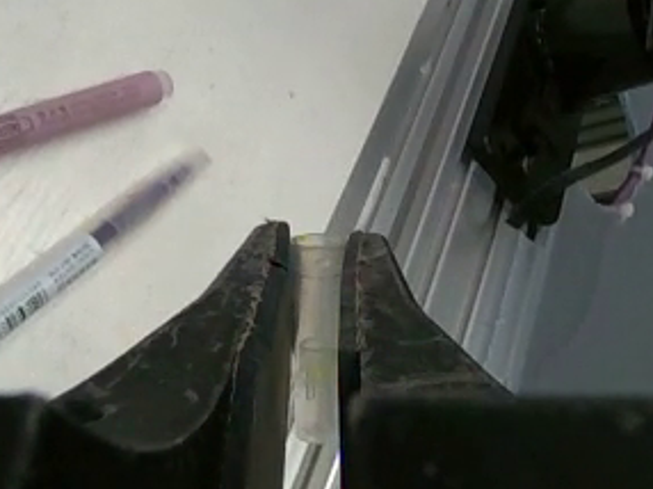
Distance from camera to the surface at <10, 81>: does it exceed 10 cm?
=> yep
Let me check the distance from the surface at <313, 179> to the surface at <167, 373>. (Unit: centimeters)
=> 25.5 cm
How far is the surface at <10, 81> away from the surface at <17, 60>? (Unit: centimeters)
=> 0.7 cm
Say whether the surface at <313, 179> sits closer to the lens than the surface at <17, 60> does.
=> nope
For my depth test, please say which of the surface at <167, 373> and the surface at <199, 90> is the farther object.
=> the surface at <199, 90>
